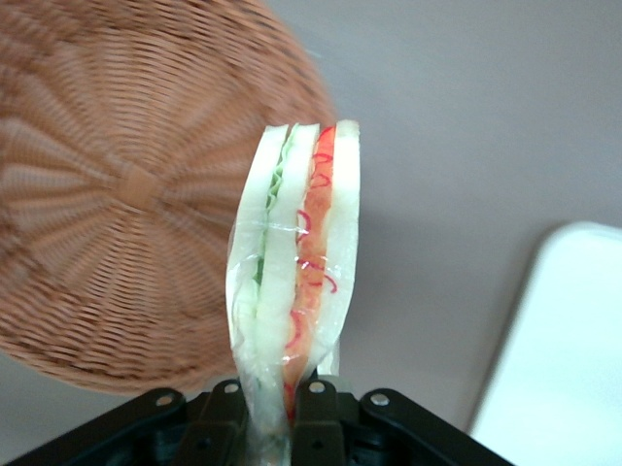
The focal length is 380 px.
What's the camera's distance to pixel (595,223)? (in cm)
29.9cm
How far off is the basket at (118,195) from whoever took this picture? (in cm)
28.2cm
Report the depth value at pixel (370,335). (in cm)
32.2cm
